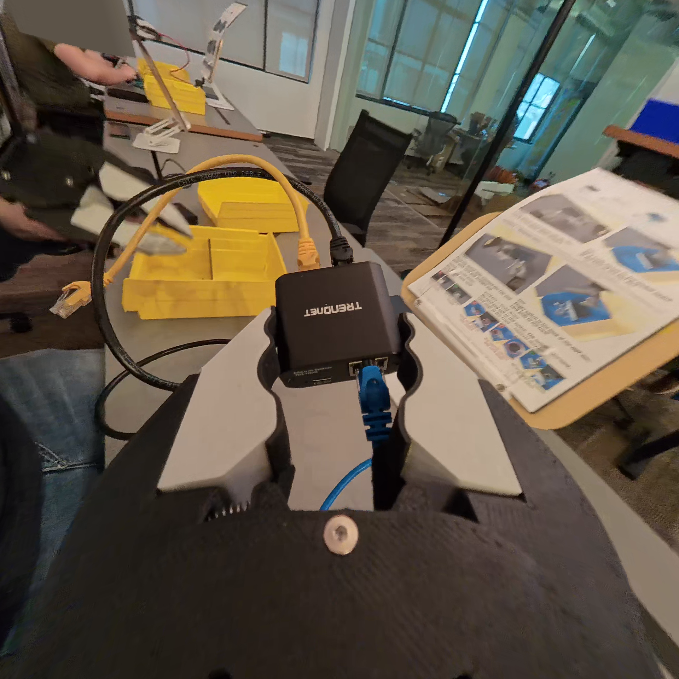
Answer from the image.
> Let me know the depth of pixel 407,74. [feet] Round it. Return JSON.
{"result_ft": 16}
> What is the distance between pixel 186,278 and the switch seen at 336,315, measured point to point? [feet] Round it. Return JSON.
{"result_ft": 2}
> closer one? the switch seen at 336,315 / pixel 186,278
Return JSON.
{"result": "switch seen at 336,315"}
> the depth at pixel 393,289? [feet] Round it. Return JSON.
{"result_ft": 3}
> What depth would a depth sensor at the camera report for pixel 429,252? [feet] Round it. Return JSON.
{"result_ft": 9}
